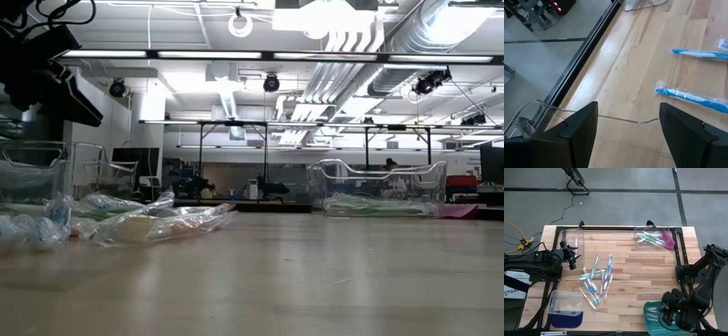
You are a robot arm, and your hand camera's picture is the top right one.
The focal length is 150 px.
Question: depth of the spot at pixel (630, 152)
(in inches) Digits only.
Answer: 9.2

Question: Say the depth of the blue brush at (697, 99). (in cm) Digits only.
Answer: 22.7

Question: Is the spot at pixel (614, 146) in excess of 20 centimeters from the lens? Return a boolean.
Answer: true

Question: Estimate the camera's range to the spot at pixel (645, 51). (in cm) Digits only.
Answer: 35.0

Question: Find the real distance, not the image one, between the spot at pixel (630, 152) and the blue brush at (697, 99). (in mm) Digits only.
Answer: 131

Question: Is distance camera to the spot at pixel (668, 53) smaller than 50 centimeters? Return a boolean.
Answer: true

